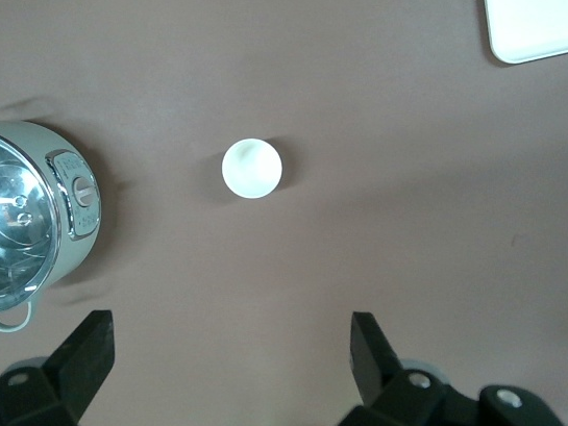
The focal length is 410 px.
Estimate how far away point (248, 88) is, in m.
0.588
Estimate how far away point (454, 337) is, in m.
0.627
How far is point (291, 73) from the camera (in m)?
0.582
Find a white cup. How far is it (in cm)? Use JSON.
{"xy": [250, 164], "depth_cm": 55.9}
